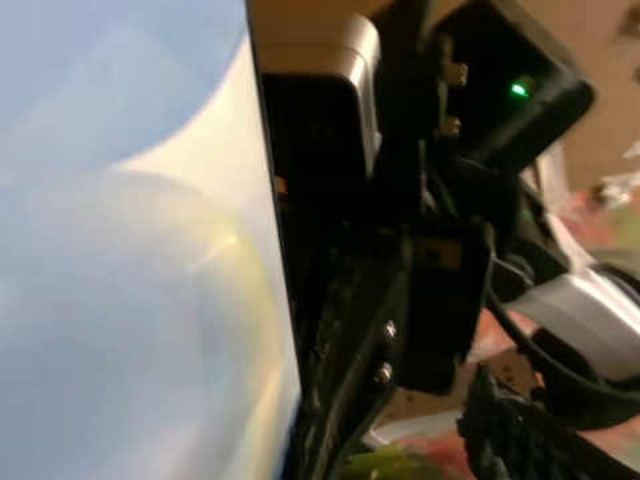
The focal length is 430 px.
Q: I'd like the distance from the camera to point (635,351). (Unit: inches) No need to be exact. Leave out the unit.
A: 13
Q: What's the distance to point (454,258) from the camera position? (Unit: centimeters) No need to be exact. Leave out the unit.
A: 15
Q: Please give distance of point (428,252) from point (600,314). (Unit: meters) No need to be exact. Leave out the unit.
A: 0.21
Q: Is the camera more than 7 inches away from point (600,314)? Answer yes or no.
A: yes
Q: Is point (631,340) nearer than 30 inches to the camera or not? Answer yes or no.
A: yes
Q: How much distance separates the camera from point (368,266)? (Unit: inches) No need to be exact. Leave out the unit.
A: 5
